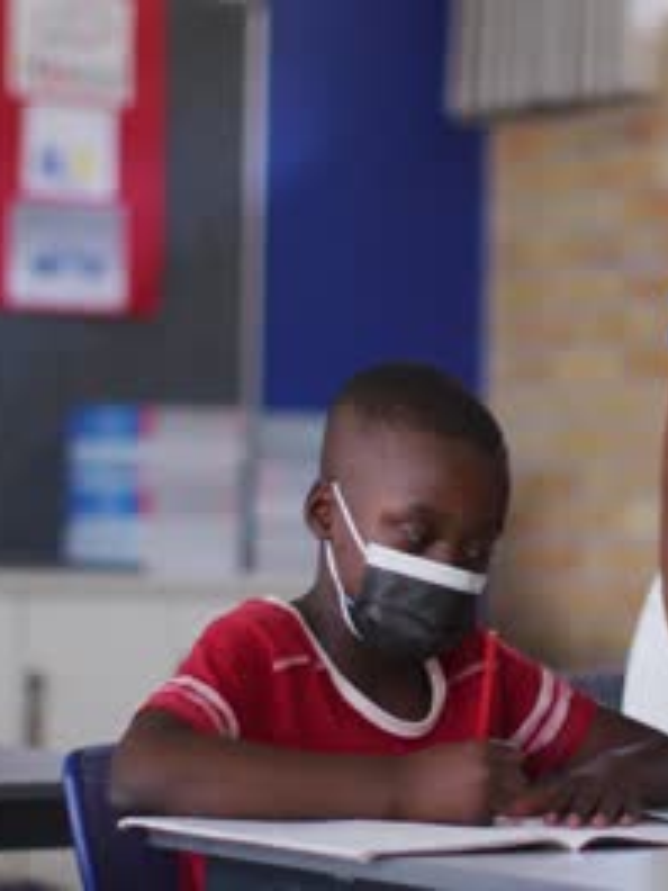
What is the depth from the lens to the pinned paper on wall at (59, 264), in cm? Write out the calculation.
Edge pixels: (5, 256), (128, 256)
Real size parallel to the image plane ≈ 26.8 cm
Apparent size = 128 − 5 = 123 px
Focal length ≈ 2590 px
Depth = focal length × real size ÷ apparent size = 2590 × 26.8 ÷ 123 = 564.3 cm
